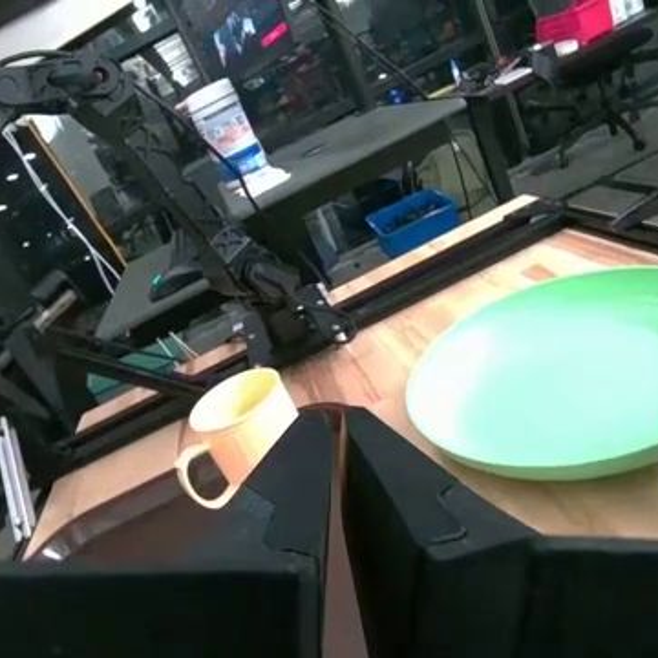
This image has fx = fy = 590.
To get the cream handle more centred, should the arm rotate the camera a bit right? no
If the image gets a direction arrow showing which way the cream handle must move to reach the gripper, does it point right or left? right
